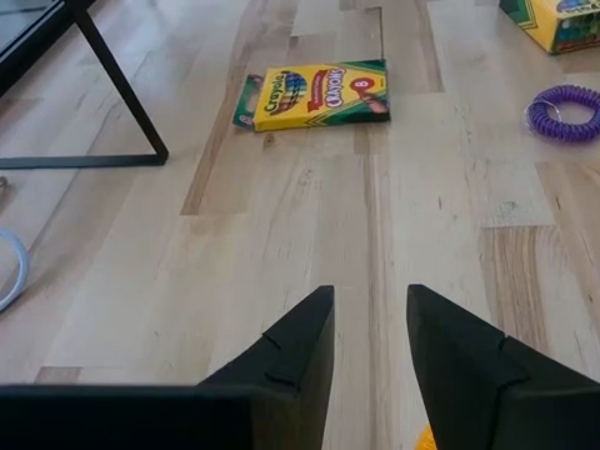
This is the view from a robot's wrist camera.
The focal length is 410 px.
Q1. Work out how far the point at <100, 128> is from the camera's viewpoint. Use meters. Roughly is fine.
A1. 0.34 m

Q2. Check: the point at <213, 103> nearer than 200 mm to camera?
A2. nope

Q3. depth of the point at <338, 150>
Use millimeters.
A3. 273 mm

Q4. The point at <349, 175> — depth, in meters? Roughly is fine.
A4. 0.26 m

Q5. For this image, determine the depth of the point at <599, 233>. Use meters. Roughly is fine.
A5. 0.20 m

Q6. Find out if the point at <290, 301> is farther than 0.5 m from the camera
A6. nope

